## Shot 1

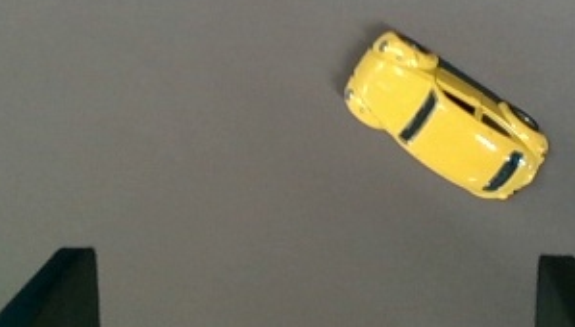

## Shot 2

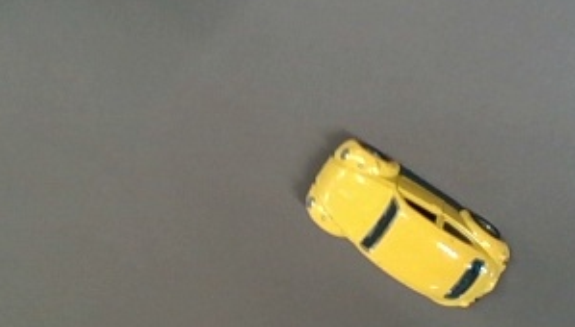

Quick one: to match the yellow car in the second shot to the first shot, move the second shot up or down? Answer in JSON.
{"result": "up"}
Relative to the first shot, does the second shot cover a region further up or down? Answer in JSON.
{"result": "up"}
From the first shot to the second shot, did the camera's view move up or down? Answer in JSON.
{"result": "up"}
